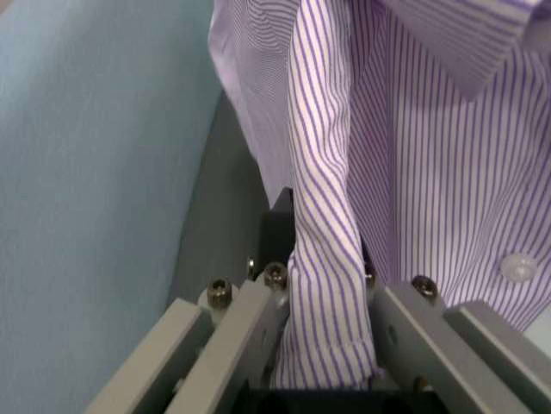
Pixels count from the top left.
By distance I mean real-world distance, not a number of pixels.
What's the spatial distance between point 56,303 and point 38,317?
0.025 m
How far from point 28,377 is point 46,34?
0.348 m
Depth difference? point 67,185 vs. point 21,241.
Point 67,185 is 0.057 m farther back.
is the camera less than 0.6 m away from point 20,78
yes
